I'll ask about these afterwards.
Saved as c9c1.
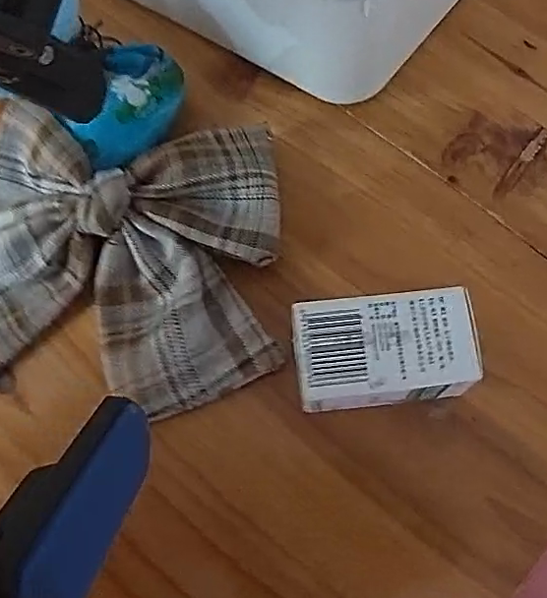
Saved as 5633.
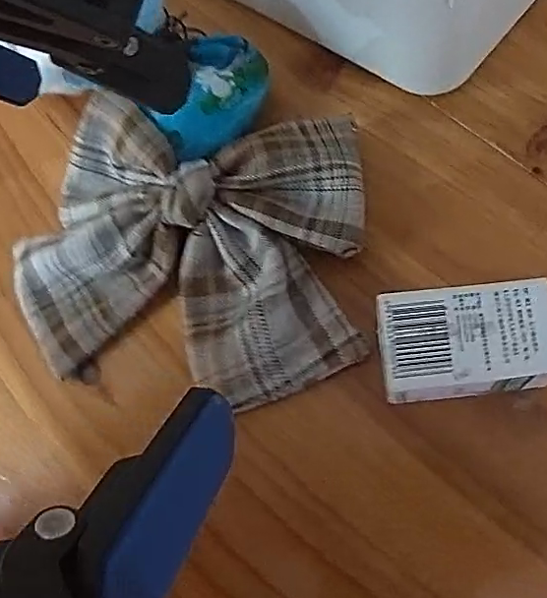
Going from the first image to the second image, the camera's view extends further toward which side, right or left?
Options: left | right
left

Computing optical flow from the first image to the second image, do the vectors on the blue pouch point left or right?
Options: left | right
right

